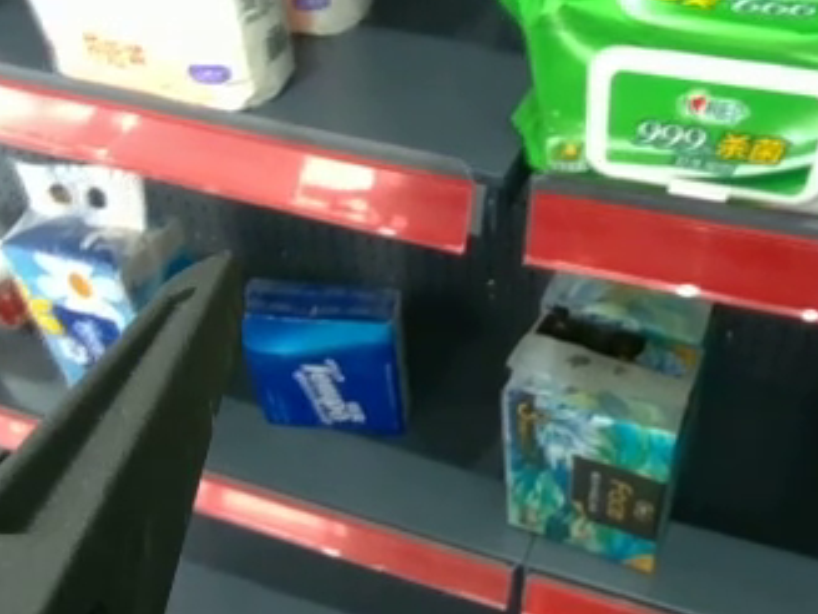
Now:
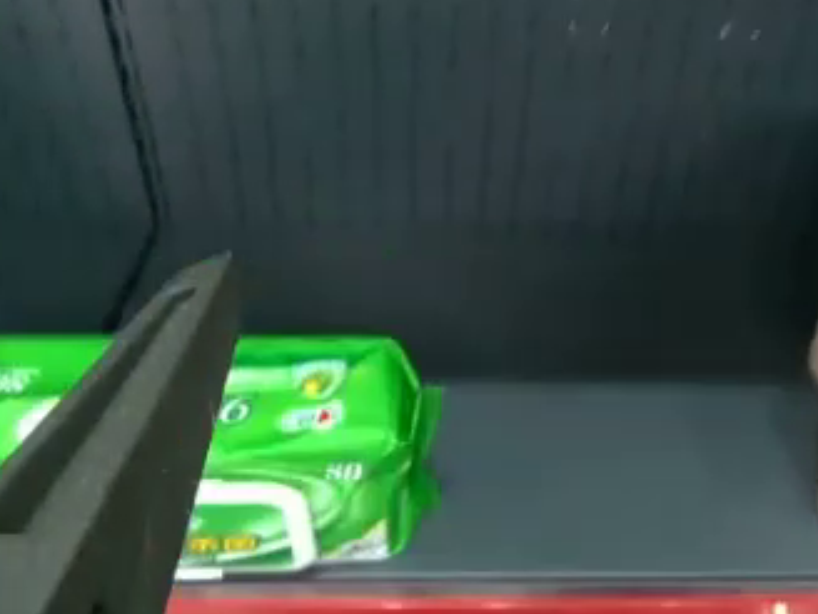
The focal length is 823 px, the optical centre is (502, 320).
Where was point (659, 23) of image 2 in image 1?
out of view
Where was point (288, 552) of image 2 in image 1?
[805, 174]
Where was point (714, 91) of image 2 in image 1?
out of view
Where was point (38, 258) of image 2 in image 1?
out of view
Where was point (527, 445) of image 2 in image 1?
out of view
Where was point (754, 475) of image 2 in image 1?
out of view
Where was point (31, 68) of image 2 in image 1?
out of view
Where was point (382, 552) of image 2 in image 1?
out of view
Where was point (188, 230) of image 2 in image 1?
out of view
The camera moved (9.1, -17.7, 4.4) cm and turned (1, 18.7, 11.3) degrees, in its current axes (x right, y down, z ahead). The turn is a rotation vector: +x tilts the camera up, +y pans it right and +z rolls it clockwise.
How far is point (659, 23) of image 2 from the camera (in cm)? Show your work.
In image 1: out of view, so can't triangulate
Depth ~ 52.7 cm
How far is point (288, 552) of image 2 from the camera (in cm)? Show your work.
In image 1: (805, 174)
Lens distortion: small
With the camera's turn undone = (805, 174) rotated by (-1, -18.7, -11.3) degrees = (494, 169)
Parallax in y = 169 - 552 = -383 px
Pixels from centre = 169 - 320 = -151 px
Depth = (focal length * move down - pixels from centre * move ahead) / parallax = (823 * (-17.7) - (-151) * 4.4) / (-383) = (-14567.1 - (-664.4)) / (-383) = -13902.7 / (-383) = 36.3 cm
